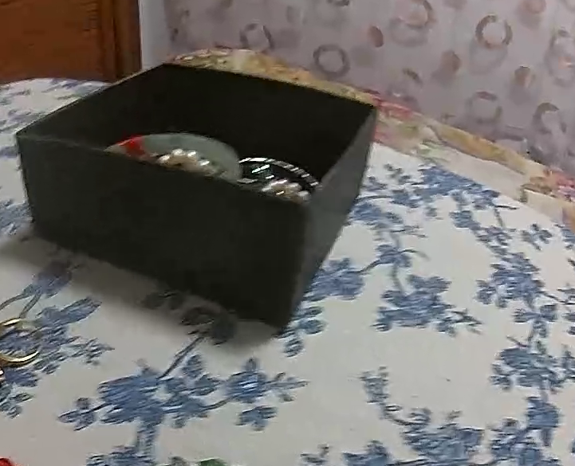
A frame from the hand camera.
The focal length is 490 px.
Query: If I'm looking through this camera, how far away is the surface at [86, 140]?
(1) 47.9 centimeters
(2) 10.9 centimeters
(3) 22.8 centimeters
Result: 3
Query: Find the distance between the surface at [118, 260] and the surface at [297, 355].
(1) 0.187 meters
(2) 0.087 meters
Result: 2
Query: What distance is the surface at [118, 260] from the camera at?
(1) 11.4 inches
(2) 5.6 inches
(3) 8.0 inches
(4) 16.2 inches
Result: 3
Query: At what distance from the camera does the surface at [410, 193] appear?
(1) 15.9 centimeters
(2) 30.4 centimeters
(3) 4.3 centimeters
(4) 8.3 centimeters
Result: 2
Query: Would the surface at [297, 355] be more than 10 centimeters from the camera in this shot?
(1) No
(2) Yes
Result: 2
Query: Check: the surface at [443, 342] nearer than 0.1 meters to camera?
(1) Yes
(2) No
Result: 2
